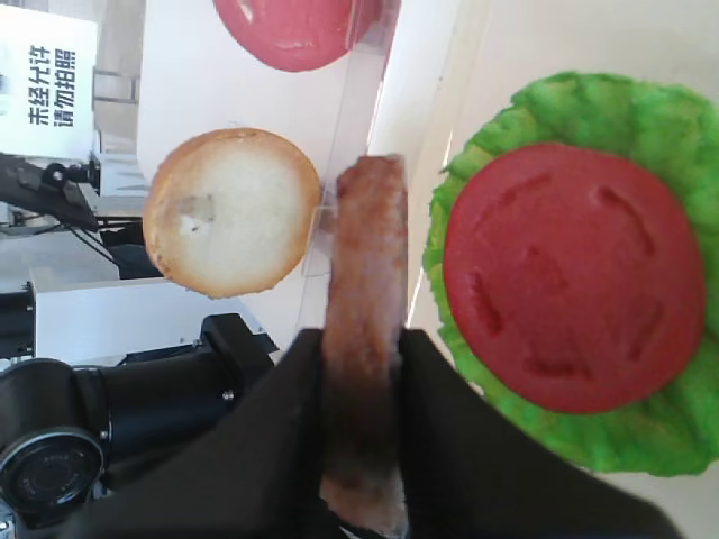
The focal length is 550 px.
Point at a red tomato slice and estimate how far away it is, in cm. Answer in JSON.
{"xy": [575, 272], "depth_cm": 16.2}
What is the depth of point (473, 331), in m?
0.19
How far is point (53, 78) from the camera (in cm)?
257.4
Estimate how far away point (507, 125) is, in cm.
18.7
